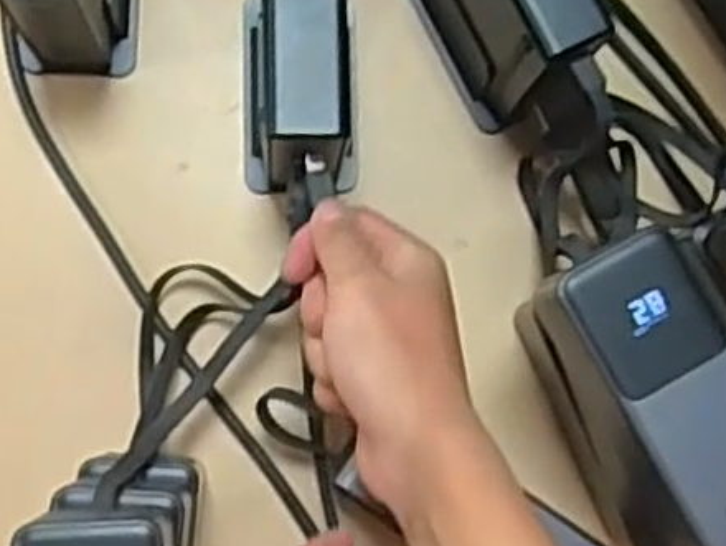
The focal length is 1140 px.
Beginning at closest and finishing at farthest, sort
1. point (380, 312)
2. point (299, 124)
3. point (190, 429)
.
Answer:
point (380, 312) < point (299, 124) < point (190, 429)

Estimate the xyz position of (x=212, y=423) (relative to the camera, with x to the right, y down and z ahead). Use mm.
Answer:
(-74, 74, 568)

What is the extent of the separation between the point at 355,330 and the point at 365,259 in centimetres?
4.3

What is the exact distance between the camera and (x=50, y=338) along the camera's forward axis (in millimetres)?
617

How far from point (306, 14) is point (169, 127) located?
0.451 ft

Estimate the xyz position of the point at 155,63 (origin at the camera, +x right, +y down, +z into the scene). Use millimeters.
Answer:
(-107, -108, 588)

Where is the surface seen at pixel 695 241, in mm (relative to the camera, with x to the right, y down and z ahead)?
(163, -15, 553)

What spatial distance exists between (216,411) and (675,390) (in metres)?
0.234

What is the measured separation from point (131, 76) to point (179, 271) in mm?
107

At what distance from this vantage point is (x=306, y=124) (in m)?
0.470

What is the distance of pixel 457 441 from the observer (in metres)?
0.402

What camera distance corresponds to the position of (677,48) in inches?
23.97

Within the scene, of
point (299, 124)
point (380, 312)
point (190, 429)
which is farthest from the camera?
point (190, 429)

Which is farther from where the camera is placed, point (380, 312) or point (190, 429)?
point (190, 429)

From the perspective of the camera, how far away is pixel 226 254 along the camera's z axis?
22.48 inches

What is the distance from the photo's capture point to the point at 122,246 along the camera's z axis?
1.870 feet

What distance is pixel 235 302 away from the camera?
560mm

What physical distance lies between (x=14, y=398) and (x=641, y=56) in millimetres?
378

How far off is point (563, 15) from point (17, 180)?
30.4 cm

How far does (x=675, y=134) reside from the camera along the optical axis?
58.6 centimetres

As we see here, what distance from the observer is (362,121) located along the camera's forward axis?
1.952 ft

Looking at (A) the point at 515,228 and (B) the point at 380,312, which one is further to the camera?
(A) the point at 515,228

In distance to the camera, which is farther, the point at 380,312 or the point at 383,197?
the point at 383,197
